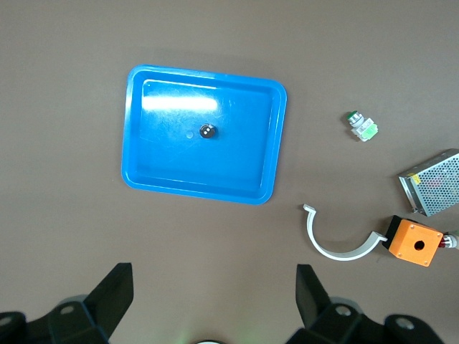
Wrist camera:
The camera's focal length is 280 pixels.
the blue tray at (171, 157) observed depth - 62 cm
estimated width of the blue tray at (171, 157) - 33 cm
